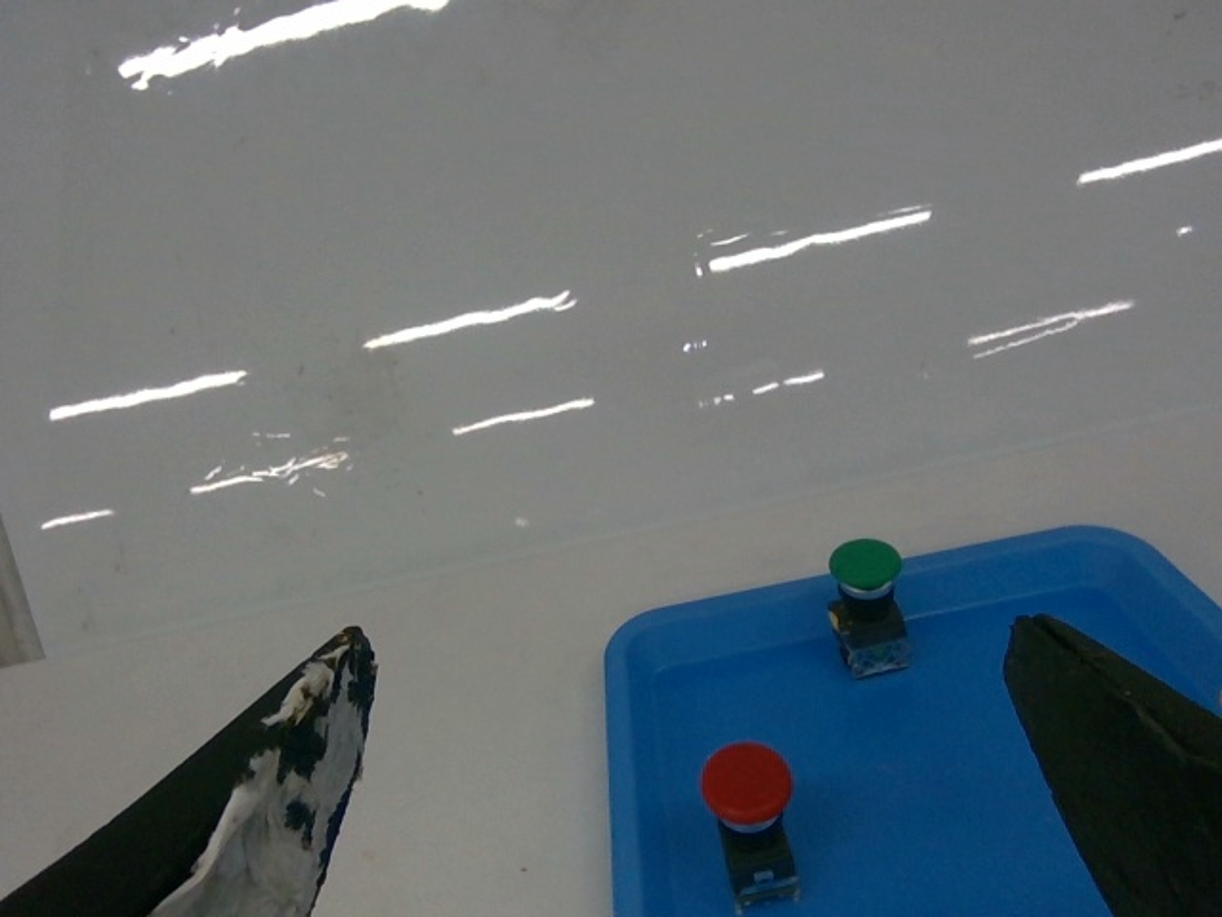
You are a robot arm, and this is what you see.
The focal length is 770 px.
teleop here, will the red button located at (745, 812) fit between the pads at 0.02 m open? no
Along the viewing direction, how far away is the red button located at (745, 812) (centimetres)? 30.6 cm, roughly.
